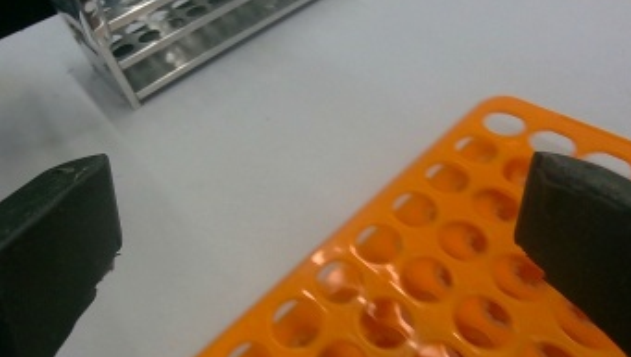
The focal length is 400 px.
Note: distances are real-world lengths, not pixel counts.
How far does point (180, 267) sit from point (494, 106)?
18.7 cm

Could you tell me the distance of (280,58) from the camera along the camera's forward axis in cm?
34.3

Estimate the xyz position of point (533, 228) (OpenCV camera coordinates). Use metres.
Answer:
(0.044, 0.010, 0.084)

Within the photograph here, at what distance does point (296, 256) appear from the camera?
0.716ft

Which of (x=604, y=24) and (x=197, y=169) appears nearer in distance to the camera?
(x=197, y=169)

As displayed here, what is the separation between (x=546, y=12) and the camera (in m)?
0.336

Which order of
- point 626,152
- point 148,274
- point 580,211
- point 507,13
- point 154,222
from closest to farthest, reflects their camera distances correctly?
point 580,211 < point 626,152 < point 148,274 < point 154,222 < point 507,13

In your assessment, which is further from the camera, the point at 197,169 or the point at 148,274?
the point at 197,169

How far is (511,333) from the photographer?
5.34 inches

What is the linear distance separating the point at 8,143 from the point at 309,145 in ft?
0.839

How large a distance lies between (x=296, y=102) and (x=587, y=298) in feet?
0.813

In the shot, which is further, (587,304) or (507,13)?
(507,13)

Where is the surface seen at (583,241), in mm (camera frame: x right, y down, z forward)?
(47, 11, 75)

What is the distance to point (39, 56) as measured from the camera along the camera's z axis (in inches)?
15.85

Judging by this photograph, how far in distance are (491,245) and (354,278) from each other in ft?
0.174

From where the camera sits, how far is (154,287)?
216 millimetres

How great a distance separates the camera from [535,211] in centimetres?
8.2

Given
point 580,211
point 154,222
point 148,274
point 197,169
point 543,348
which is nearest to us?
point 580,211

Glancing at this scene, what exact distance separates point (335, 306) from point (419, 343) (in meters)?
0.030

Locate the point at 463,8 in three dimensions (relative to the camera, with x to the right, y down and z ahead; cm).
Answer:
(12.8, -14.9, 35.6)

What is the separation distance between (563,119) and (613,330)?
146mm

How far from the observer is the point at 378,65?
0.319 metres

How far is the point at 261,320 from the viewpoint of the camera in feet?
0.483
